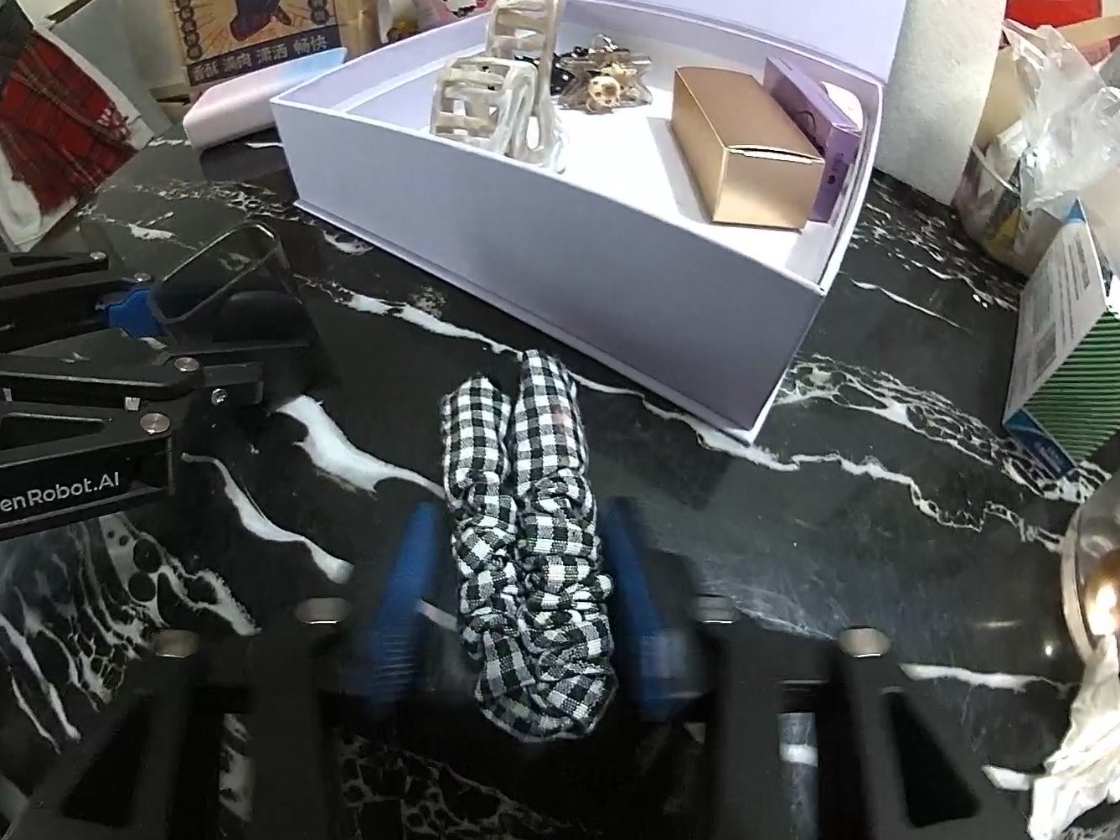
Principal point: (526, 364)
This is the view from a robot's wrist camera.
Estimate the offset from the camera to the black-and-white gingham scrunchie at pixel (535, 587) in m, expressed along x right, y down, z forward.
(0.003, 0.042, 0.096)
